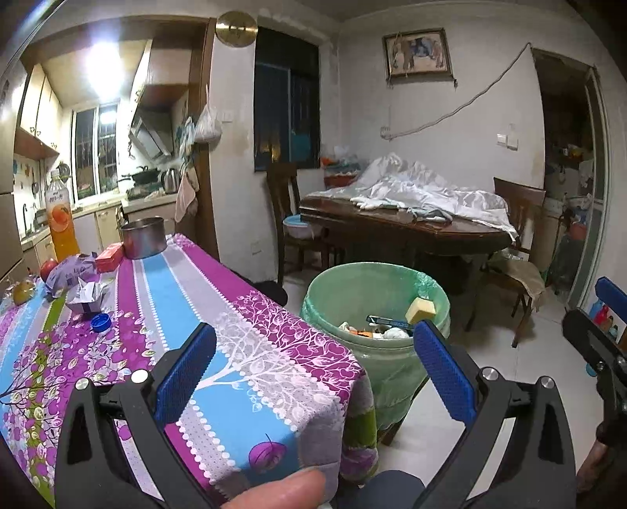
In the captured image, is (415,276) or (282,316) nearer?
(282,316)

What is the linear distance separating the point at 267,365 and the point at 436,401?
3.257 ft

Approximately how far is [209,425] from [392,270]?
424 mm

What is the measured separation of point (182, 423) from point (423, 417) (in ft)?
3.256

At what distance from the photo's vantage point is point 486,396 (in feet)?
0.168

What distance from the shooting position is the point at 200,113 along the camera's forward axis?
117.6cm

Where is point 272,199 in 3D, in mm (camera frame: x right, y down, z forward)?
(-305, -421, 1652)

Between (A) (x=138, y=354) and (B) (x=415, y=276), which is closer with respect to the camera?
(A) (x=138, y=354)

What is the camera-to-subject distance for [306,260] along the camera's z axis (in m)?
2.128

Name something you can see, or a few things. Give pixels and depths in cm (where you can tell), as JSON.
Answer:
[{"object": "red box", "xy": [111, 251], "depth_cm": 46.7}, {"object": "blue bottle cap", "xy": [101, 322]}, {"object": "yellow sponge", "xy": [420, 309], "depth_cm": 37.6}, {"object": "metal pot", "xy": [144, 237], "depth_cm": 51.6}, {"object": "table", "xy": [251, 396], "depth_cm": 20.1}, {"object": "purple bag", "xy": [73, 272]}]

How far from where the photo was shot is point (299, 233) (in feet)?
5.232

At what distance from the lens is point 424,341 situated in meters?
0.097

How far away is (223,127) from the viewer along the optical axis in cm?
133.1

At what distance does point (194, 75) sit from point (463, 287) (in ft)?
8.511

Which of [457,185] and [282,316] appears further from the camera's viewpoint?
[457,185]

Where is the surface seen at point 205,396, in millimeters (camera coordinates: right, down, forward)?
(-110, 138, 192)

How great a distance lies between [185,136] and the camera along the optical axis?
128.0 centimetres

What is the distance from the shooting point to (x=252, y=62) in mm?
1284
